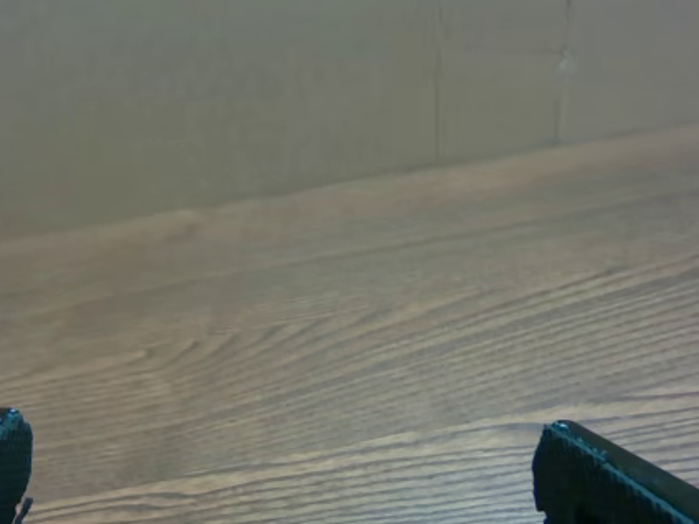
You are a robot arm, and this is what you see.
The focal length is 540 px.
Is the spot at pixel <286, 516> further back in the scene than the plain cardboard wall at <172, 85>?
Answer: Nope.
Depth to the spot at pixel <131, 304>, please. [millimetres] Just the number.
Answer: 441
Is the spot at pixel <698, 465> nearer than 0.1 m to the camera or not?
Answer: Nope.
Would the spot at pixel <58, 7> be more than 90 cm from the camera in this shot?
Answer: Nope.
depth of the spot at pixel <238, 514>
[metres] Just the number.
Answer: 0.272
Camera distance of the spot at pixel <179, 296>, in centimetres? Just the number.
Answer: 44.9
